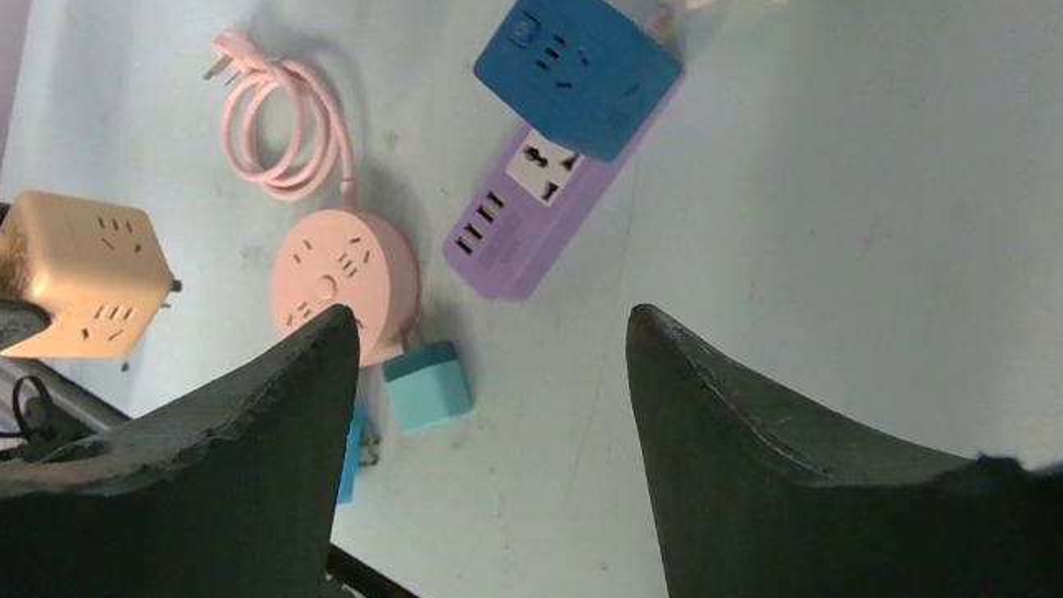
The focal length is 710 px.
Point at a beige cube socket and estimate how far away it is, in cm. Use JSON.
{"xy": [76, 260], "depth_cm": 29.7}
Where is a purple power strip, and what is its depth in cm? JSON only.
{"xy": [514, 230], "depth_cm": 37.6}
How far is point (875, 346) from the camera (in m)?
0.313
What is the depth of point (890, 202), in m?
0.314
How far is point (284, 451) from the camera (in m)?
0.099
